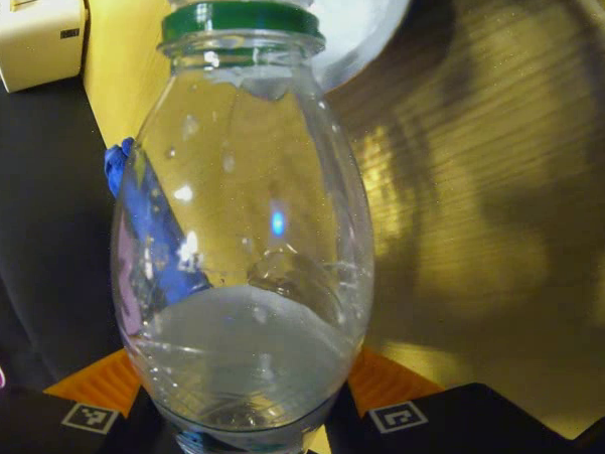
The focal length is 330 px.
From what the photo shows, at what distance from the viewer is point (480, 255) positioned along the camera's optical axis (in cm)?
13.5

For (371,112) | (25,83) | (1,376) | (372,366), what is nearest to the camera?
(372,366)

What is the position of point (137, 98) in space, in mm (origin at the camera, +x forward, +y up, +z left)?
(299, 163, 182)

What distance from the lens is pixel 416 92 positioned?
121 millimetres

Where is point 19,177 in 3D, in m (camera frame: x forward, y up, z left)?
(0.342, 0.072, 0.422)

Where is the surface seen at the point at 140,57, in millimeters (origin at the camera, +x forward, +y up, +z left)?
(257, 197, 161)

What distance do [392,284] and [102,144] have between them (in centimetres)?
51.4

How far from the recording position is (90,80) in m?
0.400

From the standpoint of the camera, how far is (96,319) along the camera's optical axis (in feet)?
1.225

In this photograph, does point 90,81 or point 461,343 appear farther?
point 90,81

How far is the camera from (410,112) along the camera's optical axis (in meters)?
0.128

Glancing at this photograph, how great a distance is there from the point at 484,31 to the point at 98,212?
513 millimetres

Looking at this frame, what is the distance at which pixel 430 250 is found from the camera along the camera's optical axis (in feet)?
0.508

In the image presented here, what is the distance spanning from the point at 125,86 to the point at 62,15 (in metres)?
0.196

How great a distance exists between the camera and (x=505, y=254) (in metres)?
0.125

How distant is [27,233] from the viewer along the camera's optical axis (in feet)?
1.102

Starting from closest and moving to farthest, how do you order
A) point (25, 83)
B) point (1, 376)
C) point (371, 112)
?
1. point (371, 112)
2. point (1, 376)
3. point (25, 83)

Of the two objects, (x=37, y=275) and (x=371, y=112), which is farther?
(x=37, y=275)

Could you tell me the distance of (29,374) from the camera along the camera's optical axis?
278 mm

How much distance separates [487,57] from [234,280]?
0.121 meters

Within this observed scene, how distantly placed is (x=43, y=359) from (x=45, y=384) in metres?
0.043

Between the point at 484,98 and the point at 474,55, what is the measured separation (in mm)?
19

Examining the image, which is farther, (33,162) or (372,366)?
(33,162)
